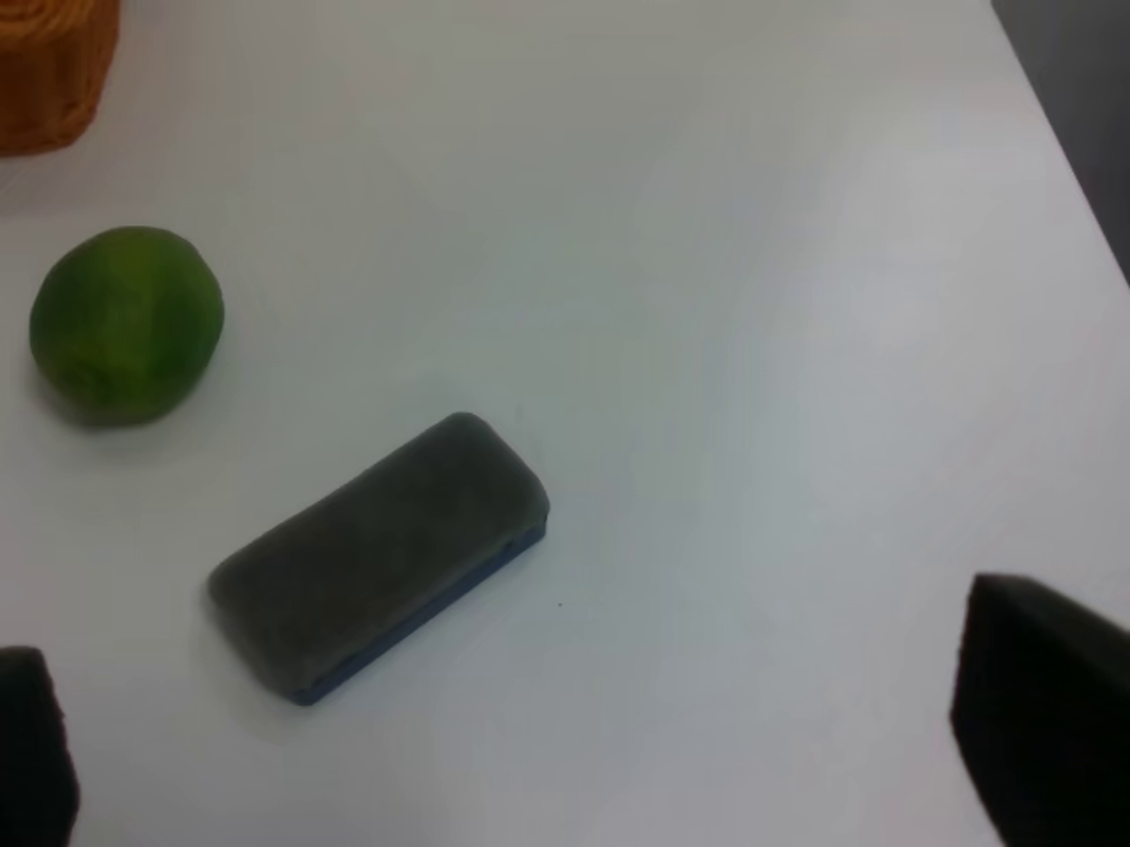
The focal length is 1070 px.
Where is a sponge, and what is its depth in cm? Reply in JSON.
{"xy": [378, 549], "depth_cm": 30.6}
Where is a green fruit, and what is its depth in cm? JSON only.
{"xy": [124, 322], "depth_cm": 31.0}
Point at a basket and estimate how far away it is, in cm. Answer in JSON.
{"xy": [53, 73], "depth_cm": 35.3}
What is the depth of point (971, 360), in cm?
38.5
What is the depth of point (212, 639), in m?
0.307
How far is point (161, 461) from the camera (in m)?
0.330
